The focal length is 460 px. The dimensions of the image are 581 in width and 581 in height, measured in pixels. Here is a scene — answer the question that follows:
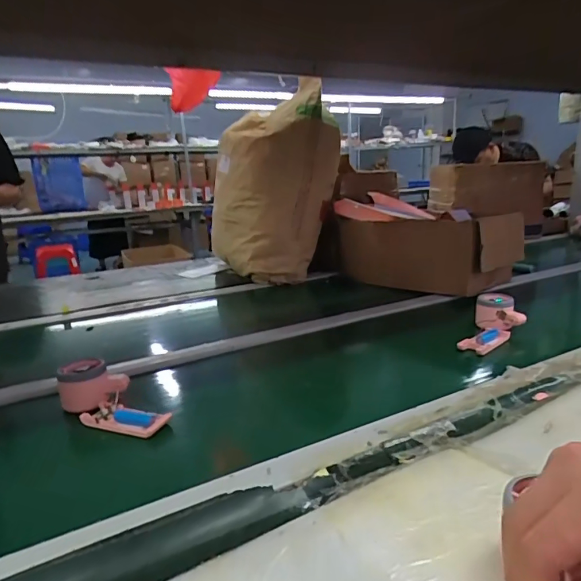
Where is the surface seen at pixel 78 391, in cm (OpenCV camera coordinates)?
(-26.1, 12.5, 57.0)

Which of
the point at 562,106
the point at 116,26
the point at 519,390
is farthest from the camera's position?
the point at 562,106

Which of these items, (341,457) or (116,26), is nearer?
(341,457)

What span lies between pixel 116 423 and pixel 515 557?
43.6 centimetres

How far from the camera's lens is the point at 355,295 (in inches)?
39.91

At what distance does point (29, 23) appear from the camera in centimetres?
105.3

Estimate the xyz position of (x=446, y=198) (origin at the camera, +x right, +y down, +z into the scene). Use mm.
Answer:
(598, -350, 1762)

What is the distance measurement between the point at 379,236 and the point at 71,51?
2.974ft

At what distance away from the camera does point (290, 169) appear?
42.69 inches

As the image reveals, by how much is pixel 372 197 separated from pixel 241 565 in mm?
1028

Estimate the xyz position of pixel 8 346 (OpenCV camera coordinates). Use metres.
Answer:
(-0.544, 0.108, 0.892)

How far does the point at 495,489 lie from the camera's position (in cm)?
37.9

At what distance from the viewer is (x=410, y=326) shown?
33.61 inches

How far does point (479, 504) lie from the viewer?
0.36 metres

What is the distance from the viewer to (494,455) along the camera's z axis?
43.2 centimetres

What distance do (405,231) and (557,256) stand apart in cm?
90.4

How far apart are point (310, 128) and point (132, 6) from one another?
0.44 meters

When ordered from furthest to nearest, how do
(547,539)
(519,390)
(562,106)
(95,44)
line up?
(562,106) > (95,44) > (519,390) > (547,539)

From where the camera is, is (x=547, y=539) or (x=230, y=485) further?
(x=230, y=485)

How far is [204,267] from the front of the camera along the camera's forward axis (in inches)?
54.15

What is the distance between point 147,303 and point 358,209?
54.4 centimetres

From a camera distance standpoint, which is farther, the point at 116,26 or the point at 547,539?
the point at 116,26

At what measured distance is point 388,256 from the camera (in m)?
1.19
